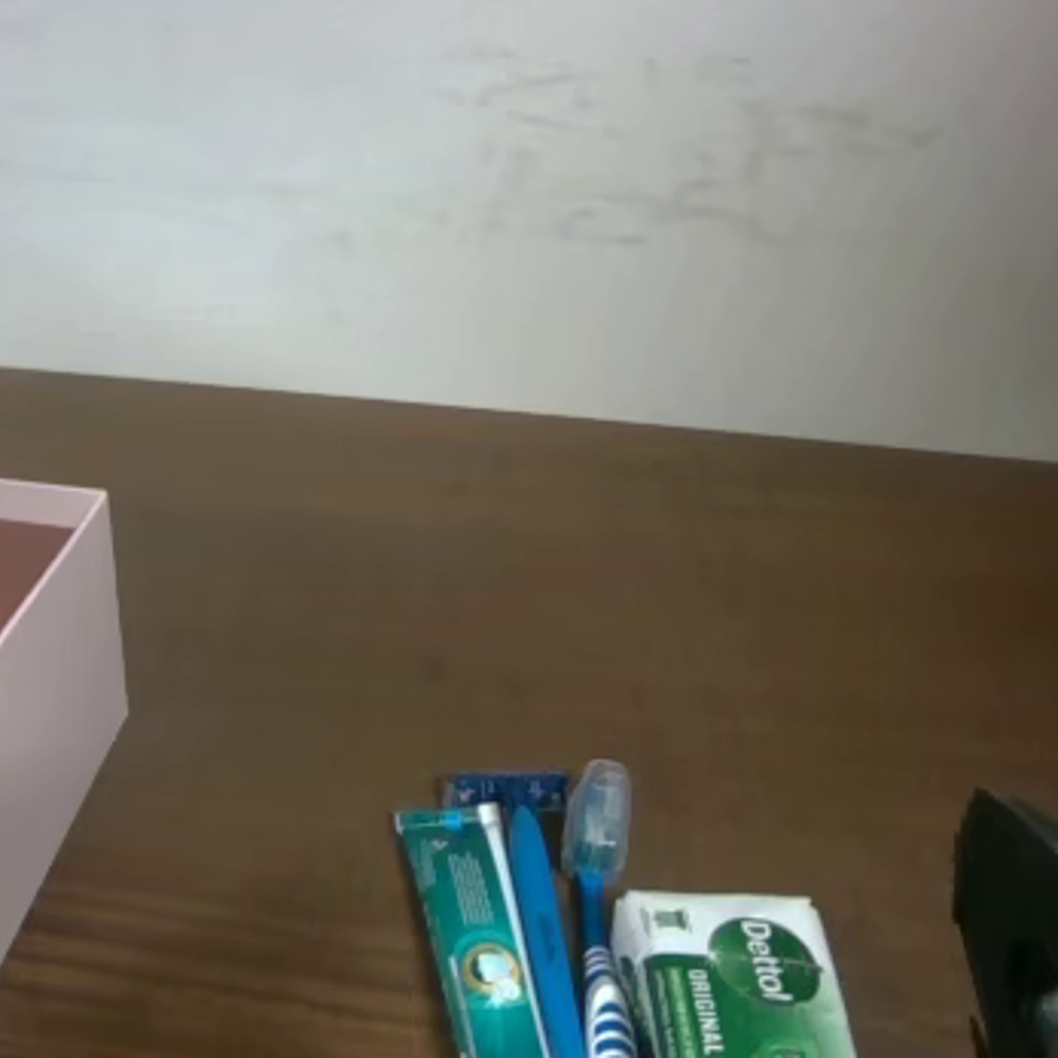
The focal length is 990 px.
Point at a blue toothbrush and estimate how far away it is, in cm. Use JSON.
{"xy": [602, 800], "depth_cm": 30.6}
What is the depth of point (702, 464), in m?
0.59
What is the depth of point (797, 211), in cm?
56.8
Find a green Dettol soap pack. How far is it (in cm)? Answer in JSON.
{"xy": [724, 952], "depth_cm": 25.1}
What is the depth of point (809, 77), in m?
0.53
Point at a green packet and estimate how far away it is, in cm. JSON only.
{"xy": [452, 839], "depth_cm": 30.5}
